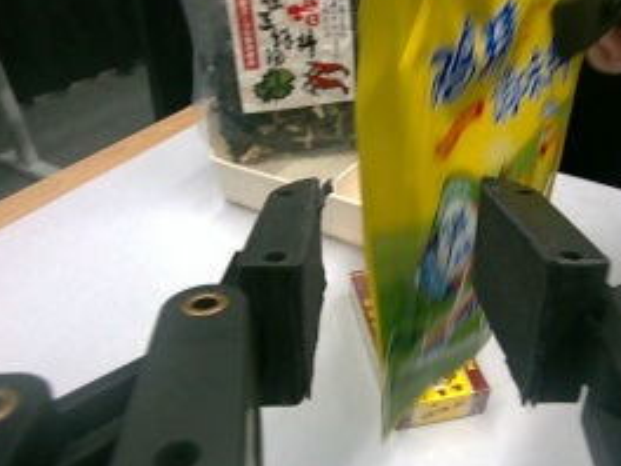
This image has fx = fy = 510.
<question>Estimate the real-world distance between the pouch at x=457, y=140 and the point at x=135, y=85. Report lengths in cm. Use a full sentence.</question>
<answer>The vector from the pouch at x=457, y=140 to the point at x=135, y=85 has a length of 266.9 cm.</answer>
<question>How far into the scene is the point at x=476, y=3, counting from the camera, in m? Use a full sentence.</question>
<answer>The depth of the point at x=476, y=3 is 0.131 m.</answer>
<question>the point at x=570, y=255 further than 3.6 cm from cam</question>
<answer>yes</answer>
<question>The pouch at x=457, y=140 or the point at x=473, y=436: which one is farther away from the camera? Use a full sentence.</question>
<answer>Checking the pouch at x=457, y=140 against the point at x=473, y=436, the farther from the camera turns out to be the point at x=473, y=436.</answer>
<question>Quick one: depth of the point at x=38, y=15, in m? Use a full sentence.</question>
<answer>The point at x=38, y=15 has a depth from the camera of 2.209 m.</answer>
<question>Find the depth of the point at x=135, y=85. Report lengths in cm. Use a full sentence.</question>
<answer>Seen from the camera, the point at x=135, y=85 lies at a depth of 257.5 cm.</answer>
